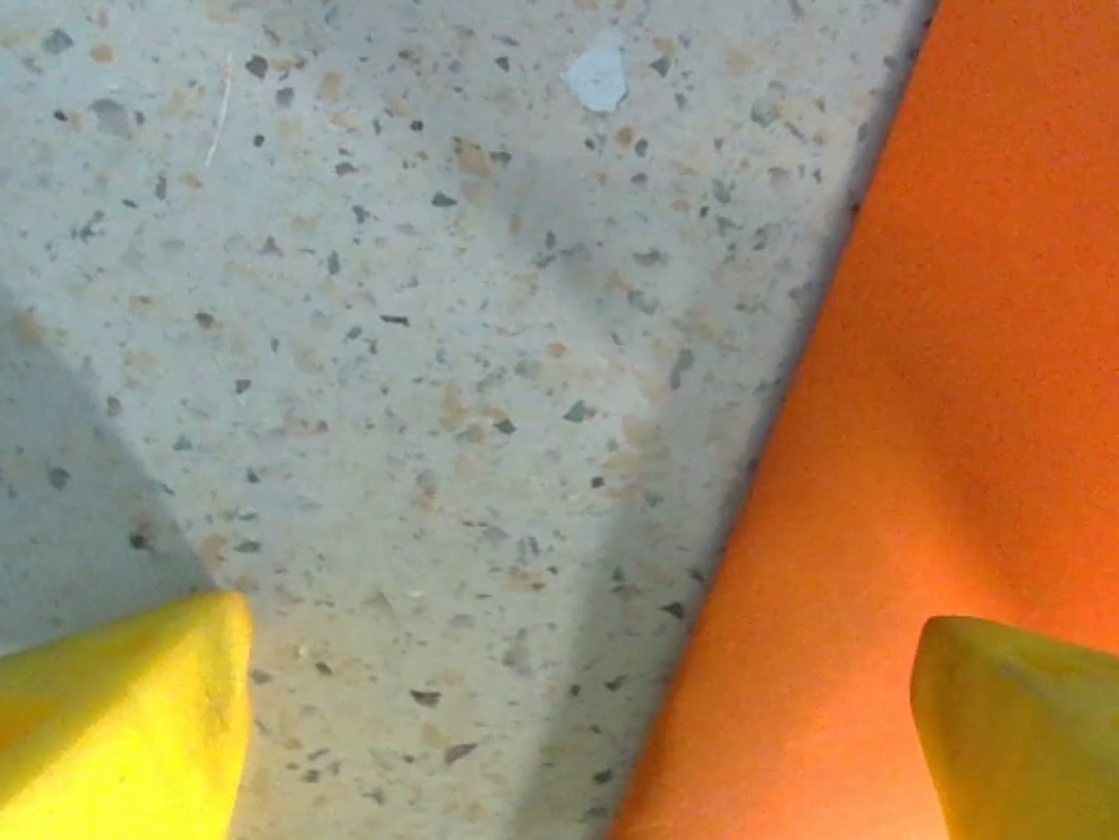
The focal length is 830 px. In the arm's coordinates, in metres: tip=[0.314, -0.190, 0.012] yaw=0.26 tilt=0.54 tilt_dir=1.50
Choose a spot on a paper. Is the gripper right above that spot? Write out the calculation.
Paper: pixel (1026, 335)
Where the gripper would land: (579, 642)
Gap right in the image ≈ 0.059 m
Gap up in the image ≈ 0.037 m
Image right, in the arm's axes = (cos(yaw), sin(yaw)) = (cos(0.26), sin(0.26)) = (0.966, 0.257)
Image up, in the arm's axes = (-sin(yaw), cos(yaw)) = (-0.257, 0.966)
Move = gap right × image right + gap up × image up = 0.059 × (0.966, 0.257) + 0.037 × (-0.257, 0.966) = (0.047, 0.051) m
Target = tip + move = (0.314, -0.190) + (0.047, 0.051) = (0.361, -0.139) m
Length of the move = √(0.047² + 0.051²) = 0.069 m
Lined up (within 0.02 m)? 0.069 ≥ 0.02, so no
